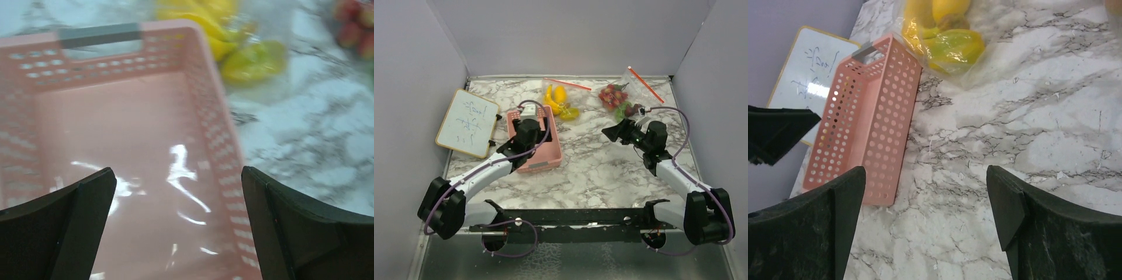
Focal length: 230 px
Prompt: Quick check: fingertips to the pink slotted plastic basket at column 216, row 134, along the approach axis, how far?
Response: 93 mm

Prompt: I need to center on the pink slotted plastic basket at column 216, row 134. Shift left or right?
Response: right

